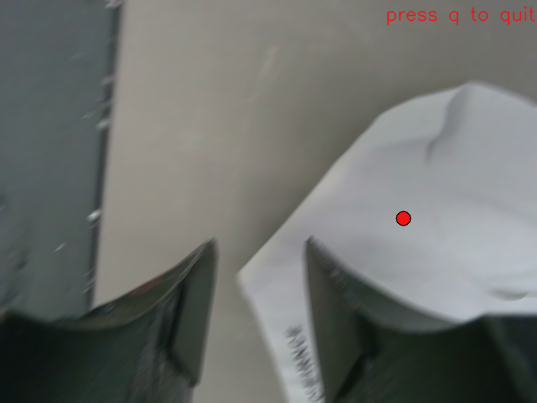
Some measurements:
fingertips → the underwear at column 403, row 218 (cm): 8.0
